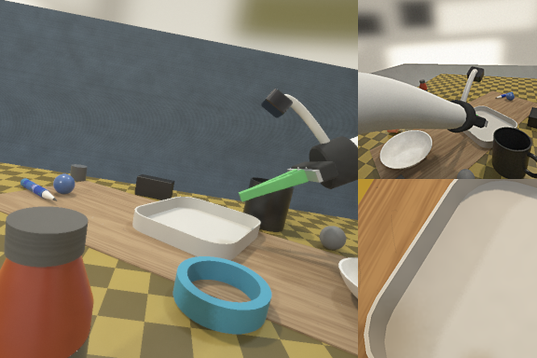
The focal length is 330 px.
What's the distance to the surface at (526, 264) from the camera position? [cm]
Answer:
about 23.0 cm
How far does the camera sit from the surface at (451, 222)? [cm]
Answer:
about 26.3 cm
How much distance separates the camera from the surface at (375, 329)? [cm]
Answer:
about 22.4 cm
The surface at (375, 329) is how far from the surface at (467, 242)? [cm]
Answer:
about 8.9 cm
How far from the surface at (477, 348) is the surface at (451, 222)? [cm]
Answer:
about 10.2 cm
